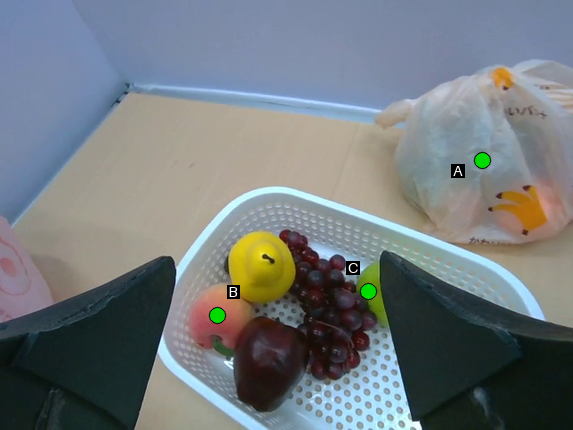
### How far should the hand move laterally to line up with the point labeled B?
Left: 65 mm.

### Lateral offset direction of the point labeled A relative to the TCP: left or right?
Right.

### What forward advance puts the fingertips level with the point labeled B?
Approximately 73 mm.

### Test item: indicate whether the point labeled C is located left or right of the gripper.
Right.

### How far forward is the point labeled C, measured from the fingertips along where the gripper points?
Approximately 94 mm.

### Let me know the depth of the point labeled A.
Approximately 374 mm.

